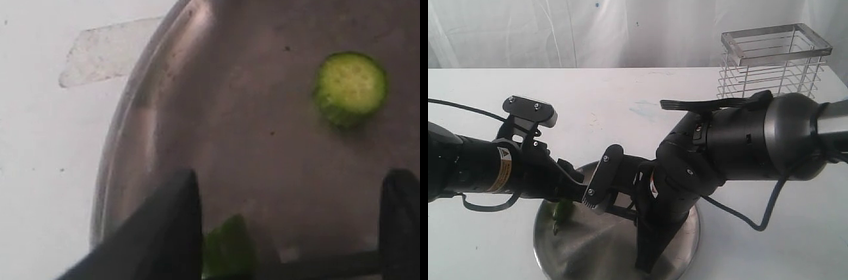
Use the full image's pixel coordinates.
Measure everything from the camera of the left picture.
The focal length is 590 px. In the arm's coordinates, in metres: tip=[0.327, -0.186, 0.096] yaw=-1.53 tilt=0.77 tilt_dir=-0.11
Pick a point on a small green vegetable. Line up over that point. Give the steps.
Small green vegetable: at (228, 247)
Going straight down, the gripper lands at: (257, 246)
Error right in the image ≈ -0.009 m
Error up in the image ≈ -0.002 m
Image right, in the arm's axes = (cos(yaw), sin(yaw)) = (cos(-1.53), sin(-1.53)) = (0.041, -0.999)
Image up, in the arm's axes = (-sin(yaw), cos(yaw)) = (0.999, 0.041)
Move = error right × image right + error up × image up = -0.009 × (0.041, -0.999) + (-0.002) × (0.999, 0.041) = (-0.002, 0.009) m
Goal = tip + move = (0.327, -0.186) + (-0.002, 0.009) = (0.325, -0.177) m
Length of the move = √((-0.002)² + 0.009²) = 0.009 m
Lined up to begin with (within 0.02 m)? 0.009 < 0.02, so yes
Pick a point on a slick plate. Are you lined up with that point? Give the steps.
Slick plate: at (143, 142)
Going straight down, the gripper lands at: (257, 246)
Error right in the image ≈ -0.038 m
Error up in the image ≈ 0.032 m
Image right, in the arm's axes = (cos(yaw), sin(yaw)) = (cos(-1.53), sin(-1.53)) = (0.041, -0.999)
Image up, in the arm's axes = (-sin(yaw), cos(yaw)) = (0.999, 0.041)
Move = error right × image right + error up × image up = -0.038 × (0.041, -0.999) + 0.032 × (0.999, 0.041) = (0.030, 0.039) m
Goal = tip + move = (0.327, -0.186) + (0.030, 0.039) = (0.357, -0.147) m
Length of the move = √(0.030² + 0.039²) = 0.049 m
Lined up (within 0.02 m)? 0.049 ≥ 0.02, so no
